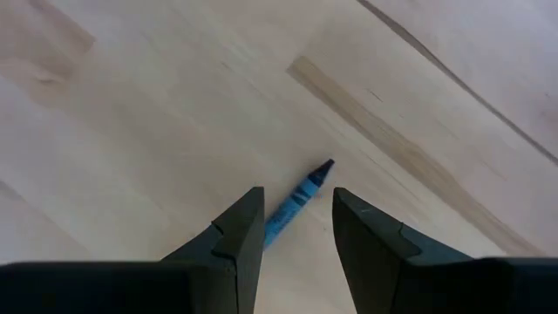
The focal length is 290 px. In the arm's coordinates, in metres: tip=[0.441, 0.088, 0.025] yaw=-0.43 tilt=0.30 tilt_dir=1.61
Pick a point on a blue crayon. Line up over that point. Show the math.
Blue crayon: at (307, 188)
Where the gripper would land: (306, 191)
Error right in the picture ≈ 0.000 m
Error up in the picture ≈ 0.001 m
Picture right, in the arm's axes = (cos(yaw), sin(yaw)) = (cos(-0.43), sin(-0.43)) = (0.909, -0.417)
Picture up, in the arm's axes = (-sin(yaw), cos(yaw)) = (0.417, 0.909)
Move = error right · picture right + error up · picture up = 0.000 · (0.909, -0.417) + 0.001 · (0.417, 0.909) = (0.000, 0.001) m
Target = tip + move = (0.441, 0.088) + (0.000, 0.001) = (0.441, 0.089) m
Length of the move = √(0.000² + 0.001²) = 0.001 m
Lined up before moving (within 0.02 m)? 0.001 < 0.02, so yes
